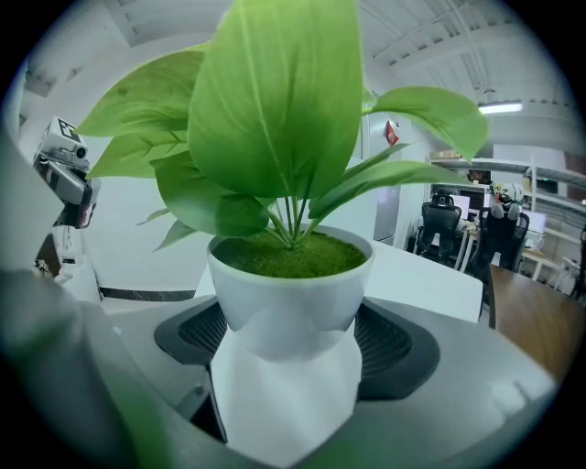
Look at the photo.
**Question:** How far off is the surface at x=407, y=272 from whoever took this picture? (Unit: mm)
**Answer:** approx. 254mm

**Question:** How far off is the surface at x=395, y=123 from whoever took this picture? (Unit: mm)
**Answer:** approx. 1120mm

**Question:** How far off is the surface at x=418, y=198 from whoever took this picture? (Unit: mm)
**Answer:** approx. 1834mm

